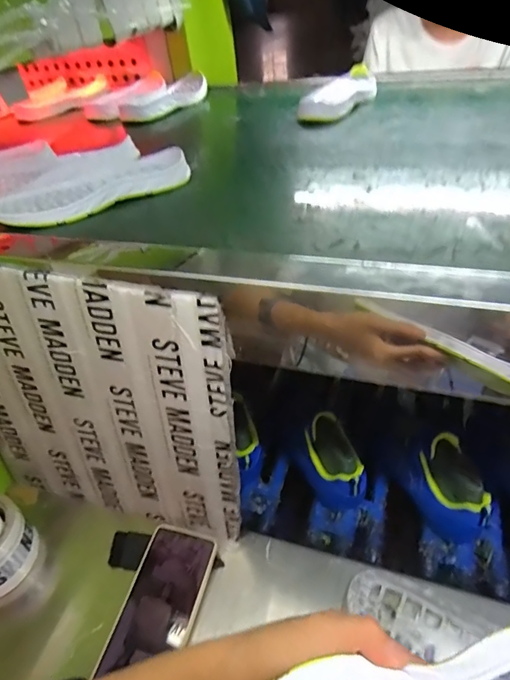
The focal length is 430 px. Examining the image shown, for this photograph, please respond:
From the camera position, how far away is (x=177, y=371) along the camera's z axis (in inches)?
15.63

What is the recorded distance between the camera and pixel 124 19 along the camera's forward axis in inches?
28.16

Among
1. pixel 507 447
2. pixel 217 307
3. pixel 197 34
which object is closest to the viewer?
pixel 217 307

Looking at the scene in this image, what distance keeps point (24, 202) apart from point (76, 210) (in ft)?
0.265

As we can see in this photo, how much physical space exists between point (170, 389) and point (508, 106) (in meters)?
0.638

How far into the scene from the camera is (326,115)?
0.680 m

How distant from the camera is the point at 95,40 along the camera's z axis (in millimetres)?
653

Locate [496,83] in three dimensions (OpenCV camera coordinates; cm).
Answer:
(40.2, -42.6, 72.3)

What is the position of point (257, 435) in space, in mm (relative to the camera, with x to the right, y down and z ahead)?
(4, 137, 623)

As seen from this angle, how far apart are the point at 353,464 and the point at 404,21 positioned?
1235 millimetres

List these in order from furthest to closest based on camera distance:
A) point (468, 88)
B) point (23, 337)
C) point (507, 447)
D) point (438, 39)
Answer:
point (438, 39) > point (468, 88) > point (507, 447) > point (23, 337)

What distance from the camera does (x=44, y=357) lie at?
0.450 metres

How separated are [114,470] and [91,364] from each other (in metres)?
0.161

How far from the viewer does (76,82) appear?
1.084 m

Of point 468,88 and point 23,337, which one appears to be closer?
point 23,337

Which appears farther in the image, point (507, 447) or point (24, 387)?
point (507, 447)

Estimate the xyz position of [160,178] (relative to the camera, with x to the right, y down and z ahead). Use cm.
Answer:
(-11.0, -18.9, 50.6)

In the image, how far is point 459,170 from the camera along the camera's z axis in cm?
47.0

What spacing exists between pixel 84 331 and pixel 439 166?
1.368 feet

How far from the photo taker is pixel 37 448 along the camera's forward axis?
56.3 centimetres

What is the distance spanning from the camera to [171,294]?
0.356m

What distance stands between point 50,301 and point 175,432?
17.7 cm
